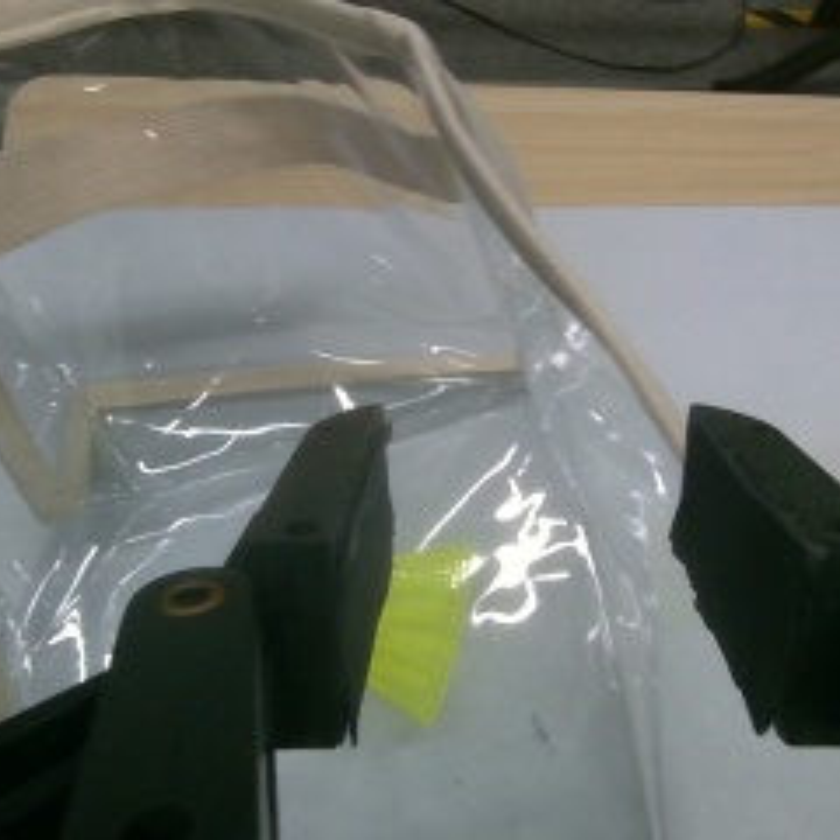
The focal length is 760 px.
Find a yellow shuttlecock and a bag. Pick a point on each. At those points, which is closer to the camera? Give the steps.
Yellow shuttlecock: at (421, 621), depth: about 29.2 cm
Bag: at (159, 236), depth: about 32.9 cm
Comparison: 29.2 < 32.9
Closer: yellow shuttlecock
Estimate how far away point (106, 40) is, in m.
0.220
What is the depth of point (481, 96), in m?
0.439
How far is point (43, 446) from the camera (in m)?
0.248
